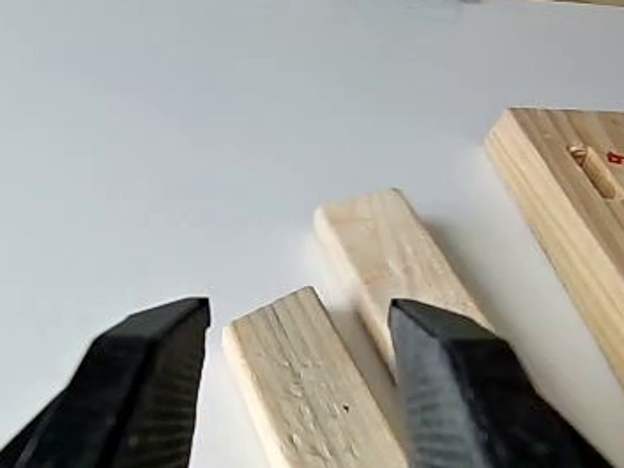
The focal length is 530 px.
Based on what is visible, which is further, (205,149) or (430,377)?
(205,149)

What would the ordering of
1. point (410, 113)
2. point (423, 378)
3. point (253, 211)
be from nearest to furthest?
1. point (423, 378)
2. point (253, 211)
3. point (410, 113)

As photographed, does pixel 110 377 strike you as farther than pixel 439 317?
No

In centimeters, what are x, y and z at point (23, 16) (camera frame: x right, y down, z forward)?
(-17.3, -12.9, 33.6)

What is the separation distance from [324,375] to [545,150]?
0.568ft

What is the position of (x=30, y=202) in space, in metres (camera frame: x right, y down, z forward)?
(-0.121, -0.013, 0.232)

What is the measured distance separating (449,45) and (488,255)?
199 mm

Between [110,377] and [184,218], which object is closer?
[110,377]

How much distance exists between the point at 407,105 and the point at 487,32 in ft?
0.422

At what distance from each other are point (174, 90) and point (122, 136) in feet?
0.161

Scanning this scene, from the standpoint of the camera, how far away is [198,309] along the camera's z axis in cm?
9.1

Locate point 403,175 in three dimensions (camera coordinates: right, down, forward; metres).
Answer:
(0.048, -0.030, 0.285)

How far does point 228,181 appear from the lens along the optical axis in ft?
0.857

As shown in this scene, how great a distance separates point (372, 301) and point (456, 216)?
0.092 meters

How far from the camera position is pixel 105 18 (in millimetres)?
348

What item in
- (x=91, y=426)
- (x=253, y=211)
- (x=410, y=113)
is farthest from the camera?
(x=410, y=113)

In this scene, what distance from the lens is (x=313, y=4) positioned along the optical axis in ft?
1.329

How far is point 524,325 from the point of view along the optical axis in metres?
0.223

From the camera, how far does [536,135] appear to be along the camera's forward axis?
28.1 centimetres

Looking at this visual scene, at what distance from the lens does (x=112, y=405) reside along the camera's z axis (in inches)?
2.48

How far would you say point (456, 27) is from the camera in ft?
1.362

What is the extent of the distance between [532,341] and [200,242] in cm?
14.5

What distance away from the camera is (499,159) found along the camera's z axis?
0.296 m
